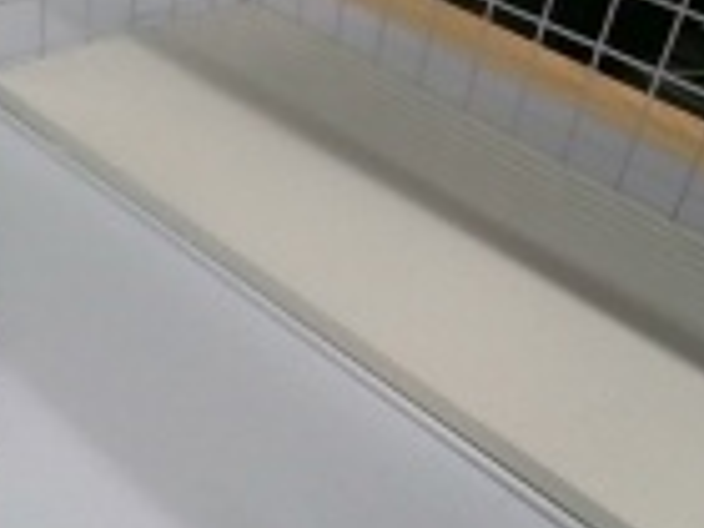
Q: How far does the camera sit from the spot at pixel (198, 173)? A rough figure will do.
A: It's about 0.41 m away.
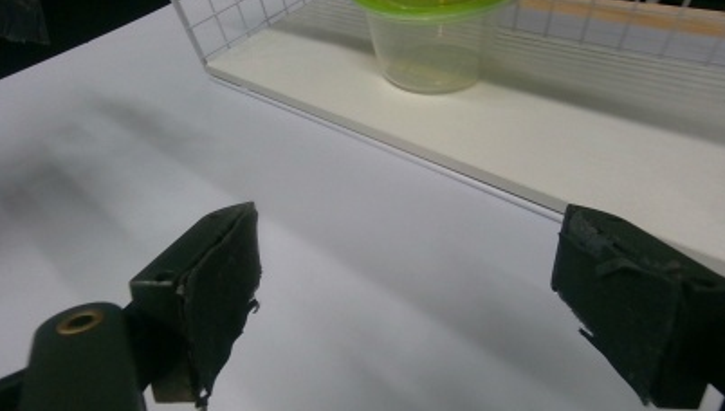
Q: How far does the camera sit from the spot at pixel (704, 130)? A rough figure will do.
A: It's about 0.21 m away.
